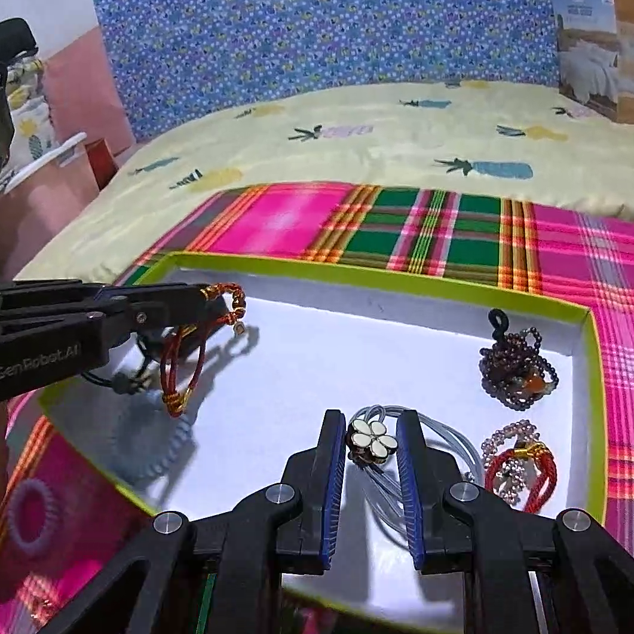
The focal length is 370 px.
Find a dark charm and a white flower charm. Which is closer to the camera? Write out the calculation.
Dark charm: at (514, 370), depth ≈ 15.7 cm
White flower charm: at (368, 440), depth ≈ 11.8 cm
Depths: 11.8 < 15.7
Answer: white flower charm
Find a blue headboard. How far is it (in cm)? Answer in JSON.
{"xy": [308, 35], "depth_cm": 96.1}
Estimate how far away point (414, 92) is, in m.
1.043
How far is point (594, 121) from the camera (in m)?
0.826
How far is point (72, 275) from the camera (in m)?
0.462
